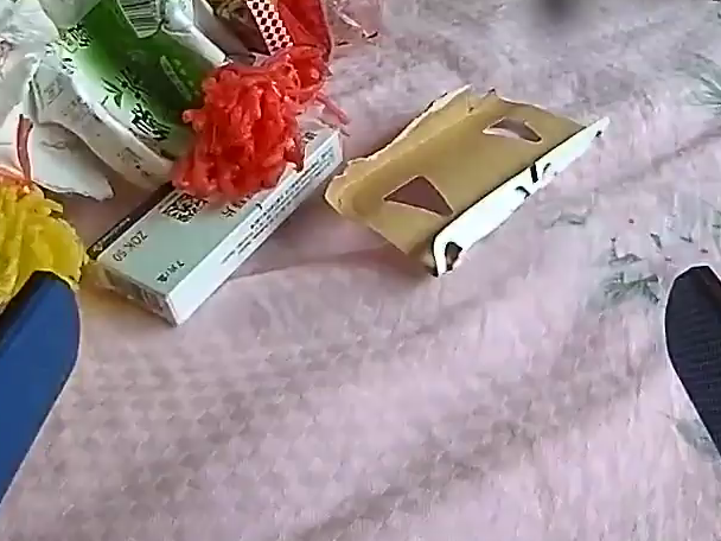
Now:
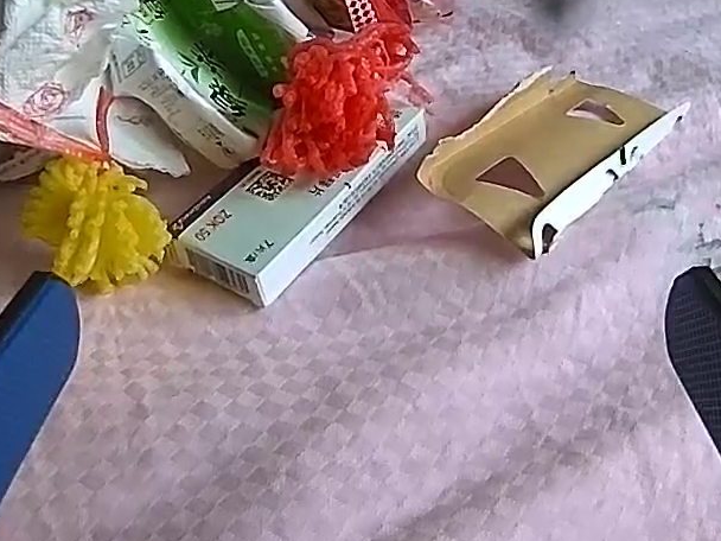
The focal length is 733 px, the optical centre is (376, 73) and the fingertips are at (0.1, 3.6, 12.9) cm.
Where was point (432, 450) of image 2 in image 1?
[331, 463]
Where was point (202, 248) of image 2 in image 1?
[118, 268]
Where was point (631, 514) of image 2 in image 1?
[528, 528]
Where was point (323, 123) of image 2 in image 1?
[232, 147]
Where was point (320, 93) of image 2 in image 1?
[228, 117]
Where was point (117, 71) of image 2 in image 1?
[40, 99]
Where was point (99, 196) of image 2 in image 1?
[17, 219]
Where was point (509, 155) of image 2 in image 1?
[420, 174]
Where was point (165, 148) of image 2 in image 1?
[89, 172]
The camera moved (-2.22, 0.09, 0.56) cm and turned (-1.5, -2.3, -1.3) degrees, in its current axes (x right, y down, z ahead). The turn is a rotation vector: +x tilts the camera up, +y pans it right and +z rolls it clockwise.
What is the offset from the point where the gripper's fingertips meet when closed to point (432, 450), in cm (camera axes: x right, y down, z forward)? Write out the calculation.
Same point in image 1: (331, 463)
Lens distortion: too large to triangulate
Estimated depth ≈ 17.7 cm
Right of the camera ≈ 1.5 cm
Down from the camera ≈ 10.1 cm
From the fingertips = (right, down, depth) − fingertips = (1.5, 10.1, 17.7) − (0.1, 3.6, 12.9) = (1.4, 6.5, 4.8) cm
Between the fingers? no
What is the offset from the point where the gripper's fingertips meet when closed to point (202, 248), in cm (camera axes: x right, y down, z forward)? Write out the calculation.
Same point in image 1: (118, 268)
Lens distortion: too large to triangulate
Estimated depth ≈ 22.8 cm
Right of the camera ≈ -5.7 cm
Down from the camera ≈ 5.7 cm
From the fingertips = (right, down, depth) − fingertips = (-5.7, 5.7, 22.8) − (0.1, 3.6, 12.9) = (-5.8, 2.1, 9.9) cm
Between the fingers? no
